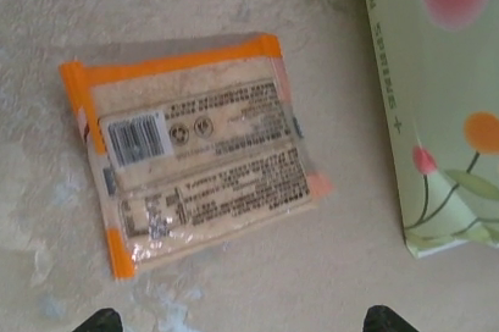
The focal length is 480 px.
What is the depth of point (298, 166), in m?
0.20
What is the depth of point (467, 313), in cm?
25.8
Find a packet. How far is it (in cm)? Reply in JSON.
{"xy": [199, 164], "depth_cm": 18.2}
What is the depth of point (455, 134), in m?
0.18
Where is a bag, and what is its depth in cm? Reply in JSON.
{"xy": [498, 60], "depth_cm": 15.2}
